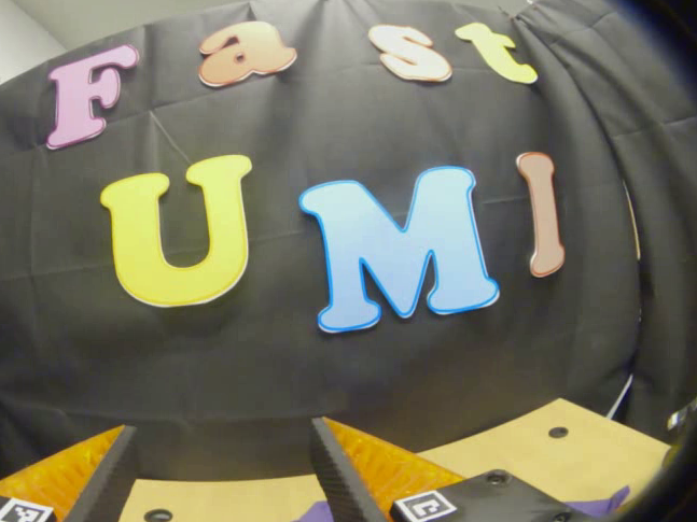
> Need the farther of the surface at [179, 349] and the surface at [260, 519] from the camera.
the surface at [179, 349]
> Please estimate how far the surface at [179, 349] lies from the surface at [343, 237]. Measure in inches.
18.5 inches
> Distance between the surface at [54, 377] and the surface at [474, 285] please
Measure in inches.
44.2 inches
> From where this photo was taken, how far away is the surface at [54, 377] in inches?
24.6 inches
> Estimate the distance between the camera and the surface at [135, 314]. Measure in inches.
26.9 inches
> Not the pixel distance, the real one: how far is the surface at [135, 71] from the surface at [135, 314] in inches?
34.8 inches
